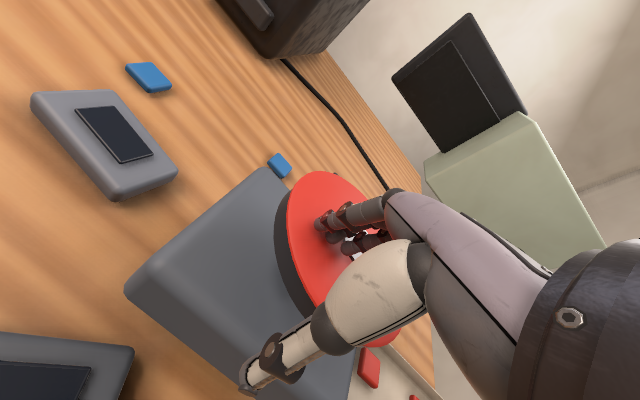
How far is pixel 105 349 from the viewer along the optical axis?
0.202m

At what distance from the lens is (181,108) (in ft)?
1.342

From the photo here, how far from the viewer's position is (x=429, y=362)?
588 mm

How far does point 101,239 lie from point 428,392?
616 millimetres

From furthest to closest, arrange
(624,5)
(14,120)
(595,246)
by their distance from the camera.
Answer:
(624,5), (595,246), (14,120)

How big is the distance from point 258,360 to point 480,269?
0.304 feet

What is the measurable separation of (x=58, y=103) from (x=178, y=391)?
0.313m

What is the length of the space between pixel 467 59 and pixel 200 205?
1.496 meters

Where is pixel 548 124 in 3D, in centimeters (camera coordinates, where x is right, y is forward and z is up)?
(181.3, 199.2, 59.9)

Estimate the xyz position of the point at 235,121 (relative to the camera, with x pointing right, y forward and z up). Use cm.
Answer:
(-16.5, 49.1, 15.4)

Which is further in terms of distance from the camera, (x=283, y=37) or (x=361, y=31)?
(x=361, y=31)

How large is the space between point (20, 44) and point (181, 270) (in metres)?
0.345

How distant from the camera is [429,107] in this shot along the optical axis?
4.701 ft

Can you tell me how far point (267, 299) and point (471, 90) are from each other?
5.093 ft

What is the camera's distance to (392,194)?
0.392 feet

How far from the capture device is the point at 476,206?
1.429 meters

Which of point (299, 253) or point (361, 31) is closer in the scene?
point (299, 253)

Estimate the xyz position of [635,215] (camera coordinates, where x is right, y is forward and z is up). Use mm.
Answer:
(2186, 1739, -107)

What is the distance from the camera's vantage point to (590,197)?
2059 mm

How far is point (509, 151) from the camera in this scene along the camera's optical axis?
1239 mm

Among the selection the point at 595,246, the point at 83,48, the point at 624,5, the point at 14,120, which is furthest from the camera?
the point at 624,5

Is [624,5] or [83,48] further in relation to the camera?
[624,5]

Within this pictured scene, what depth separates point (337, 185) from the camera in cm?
24.6
